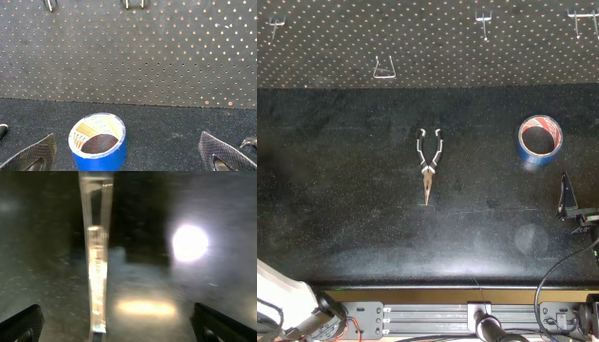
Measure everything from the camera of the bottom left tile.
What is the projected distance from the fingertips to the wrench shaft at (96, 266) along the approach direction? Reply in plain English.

The along-axis distance from the fingertips to the wrench shaft at (96, 266) works out to 3.4 cm.

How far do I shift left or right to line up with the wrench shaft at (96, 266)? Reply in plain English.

Measured sideways from the fingers, the position of the wrench shaft at (96, 266) is 1.5 cm to the left.

